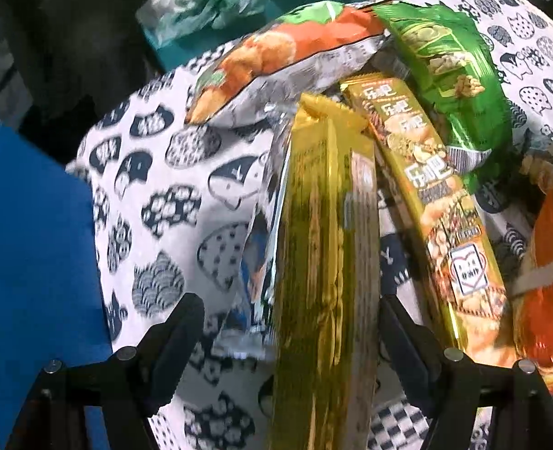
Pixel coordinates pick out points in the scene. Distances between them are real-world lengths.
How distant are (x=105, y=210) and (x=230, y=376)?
5.94 inches

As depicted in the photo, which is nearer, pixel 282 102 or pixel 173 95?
pixel 282 102

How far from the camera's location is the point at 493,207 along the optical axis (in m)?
0.15

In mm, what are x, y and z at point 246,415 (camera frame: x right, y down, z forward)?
(-16, 98, 120)

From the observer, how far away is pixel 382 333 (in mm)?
100

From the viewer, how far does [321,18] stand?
139 mm

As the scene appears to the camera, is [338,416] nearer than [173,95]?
Yes

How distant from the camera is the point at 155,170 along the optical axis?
0.598 feet

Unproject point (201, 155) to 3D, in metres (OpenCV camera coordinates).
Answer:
(-0.052, -0.048, 0.186)

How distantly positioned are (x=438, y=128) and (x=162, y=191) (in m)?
0.18

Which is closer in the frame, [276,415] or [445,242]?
[276,415]

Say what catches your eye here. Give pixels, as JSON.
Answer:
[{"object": "blue box", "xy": [30, 271]}]

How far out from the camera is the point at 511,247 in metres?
0.13

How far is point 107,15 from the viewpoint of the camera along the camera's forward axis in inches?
8.08

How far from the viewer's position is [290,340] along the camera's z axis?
0.10 m

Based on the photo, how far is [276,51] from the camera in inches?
5.42

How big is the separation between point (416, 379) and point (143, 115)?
0.25 metres

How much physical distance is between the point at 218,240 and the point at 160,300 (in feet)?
0.16
